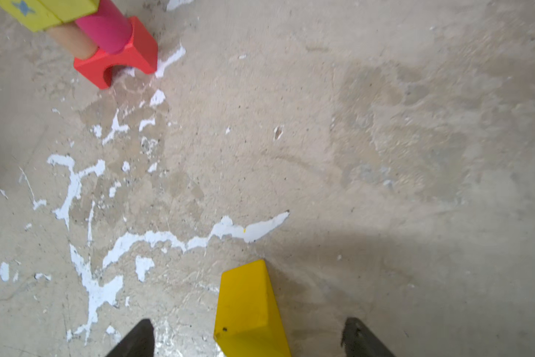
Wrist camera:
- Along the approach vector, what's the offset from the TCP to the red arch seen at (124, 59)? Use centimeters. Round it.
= 17
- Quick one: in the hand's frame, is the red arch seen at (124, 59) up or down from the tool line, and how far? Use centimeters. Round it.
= 9 up
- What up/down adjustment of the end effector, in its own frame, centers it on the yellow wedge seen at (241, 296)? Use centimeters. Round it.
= 2 down
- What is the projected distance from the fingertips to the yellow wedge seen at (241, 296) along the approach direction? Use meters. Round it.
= 0.03
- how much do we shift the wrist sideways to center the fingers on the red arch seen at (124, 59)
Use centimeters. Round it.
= 10 left
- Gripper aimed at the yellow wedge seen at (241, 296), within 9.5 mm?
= No.
